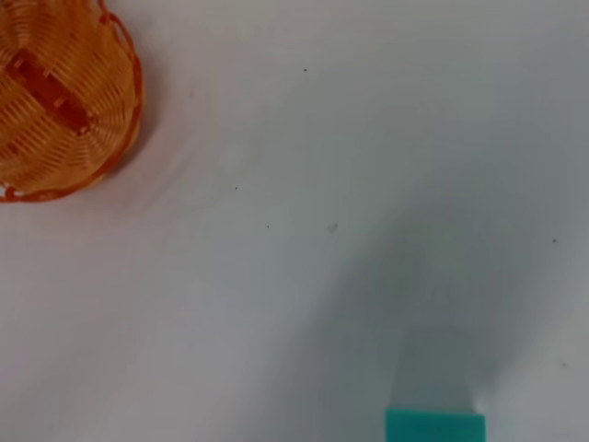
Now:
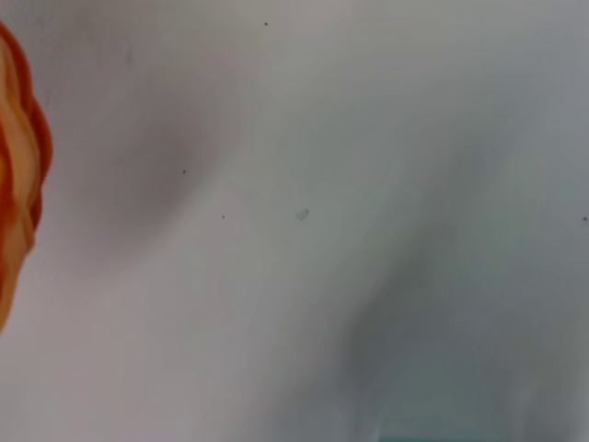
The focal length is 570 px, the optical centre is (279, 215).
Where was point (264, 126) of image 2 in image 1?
[301, 164]
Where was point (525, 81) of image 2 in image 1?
[508, 139]
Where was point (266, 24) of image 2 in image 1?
[305, 82]
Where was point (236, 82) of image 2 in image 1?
[279, 128]
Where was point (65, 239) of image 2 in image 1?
[138, 247]
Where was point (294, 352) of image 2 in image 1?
[318, 344]
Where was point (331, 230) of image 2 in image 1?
[352, 249]
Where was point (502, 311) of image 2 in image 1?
[483, 319]
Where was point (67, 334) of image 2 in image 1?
[137, 323]
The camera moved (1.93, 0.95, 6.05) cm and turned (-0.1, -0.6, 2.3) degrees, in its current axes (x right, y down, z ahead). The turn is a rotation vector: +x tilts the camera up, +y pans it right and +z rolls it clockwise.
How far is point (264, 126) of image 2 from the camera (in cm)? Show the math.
Match in image 1: (301, 164)
Lens distortion: small
Corrected for the turn = (301, 164) rotated by (0.1, 0.6, -2.3) degrees = (305, 162)
Shift in x = 305 - 264 = 41 px
Pixels from centre = 305 - 279 = 26 px
Depth = (focal length * move right - pixels from centre * move ahead) / shift = (570 * 1.93 - 26 * 6.05) / 41 = (1100.1 - 157.3) / 41 = 942.8 / 41 = 23.0 cm
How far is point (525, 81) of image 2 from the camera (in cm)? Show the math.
Match in image 1: (508, 139)
Lens distortion: small
Corrected for the turn = (508, 139) rotated by (0.1, 0.6, -2.3) degrees = (512, 128)
Shift in y = 128 - 81 = 47 px
Pixels from centre = 128 - 215 = -87 px
Depth = (focal length * move down - pixels from centre * move ahead) / shift = (570 * 0.95 - (-87) * 6.05) / 47 = (541.5 - (-526.35)) / 47 = 1067.85 / 47 = 22.7 cm
